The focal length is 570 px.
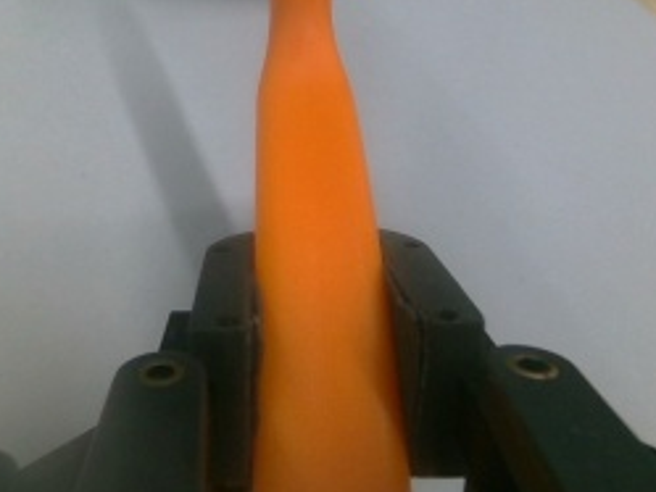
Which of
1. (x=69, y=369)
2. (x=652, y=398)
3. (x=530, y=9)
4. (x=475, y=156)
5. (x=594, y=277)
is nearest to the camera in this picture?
(x=69, y=369)

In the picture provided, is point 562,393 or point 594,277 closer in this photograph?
point 562,393

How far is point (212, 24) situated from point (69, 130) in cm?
8.7

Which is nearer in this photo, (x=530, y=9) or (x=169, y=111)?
(x=169, y=111)

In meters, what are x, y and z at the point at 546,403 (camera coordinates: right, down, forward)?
(0.023, 0.017, 0.064)

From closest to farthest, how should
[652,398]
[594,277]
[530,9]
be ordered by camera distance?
1. [652,398]
2. [594,277]
3. [530,9]

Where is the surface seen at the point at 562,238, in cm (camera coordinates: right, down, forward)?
(8.4, -0.3, 21.8)

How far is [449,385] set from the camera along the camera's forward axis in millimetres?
75

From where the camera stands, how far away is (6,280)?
0.15 metres

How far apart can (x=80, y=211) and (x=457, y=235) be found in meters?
0.13

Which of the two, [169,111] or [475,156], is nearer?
[169,111]

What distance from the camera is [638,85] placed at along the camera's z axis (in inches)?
11.76

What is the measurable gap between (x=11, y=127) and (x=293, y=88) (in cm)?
13.0

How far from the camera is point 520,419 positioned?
2.42 inches

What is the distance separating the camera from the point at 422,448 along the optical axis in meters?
0.08

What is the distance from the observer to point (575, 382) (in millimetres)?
69

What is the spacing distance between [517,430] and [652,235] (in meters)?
0.20

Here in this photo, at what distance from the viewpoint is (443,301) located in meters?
0.08

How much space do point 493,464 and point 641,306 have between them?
0.547 ft

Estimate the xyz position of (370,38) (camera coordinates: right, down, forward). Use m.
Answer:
(0.019, -0.096, 0.266)

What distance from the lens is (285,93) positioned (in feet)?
0.32

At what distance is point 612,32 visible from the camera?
327mm

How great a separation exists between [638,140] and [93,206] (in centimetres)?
23.4
